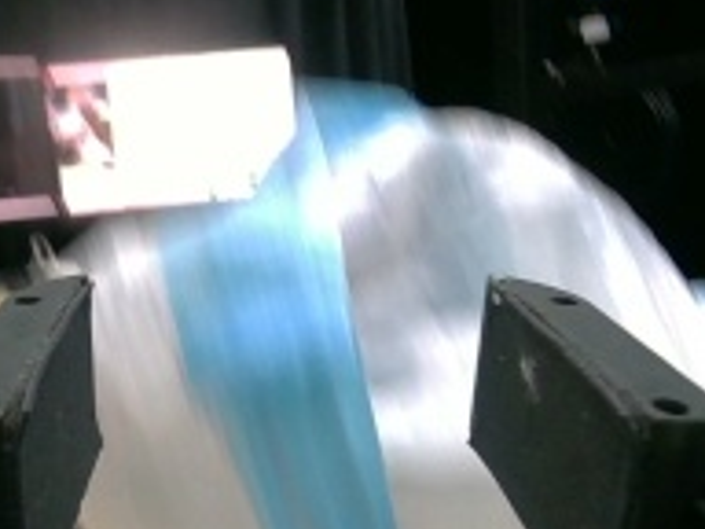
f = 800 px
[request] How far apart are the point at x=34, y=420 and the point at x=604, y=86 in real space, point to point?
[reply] 1.50 m
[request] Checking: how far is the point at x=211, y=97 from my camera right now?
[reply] 1.88 m
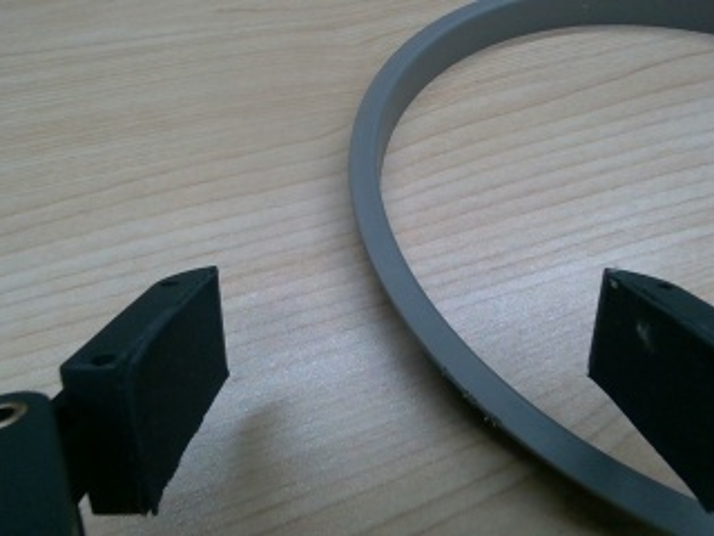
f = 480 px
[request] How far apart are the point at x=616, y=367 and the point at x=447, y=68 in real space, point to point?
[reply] 0.14 m
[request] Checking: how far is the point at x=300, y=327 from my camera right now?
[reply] 0.12 m
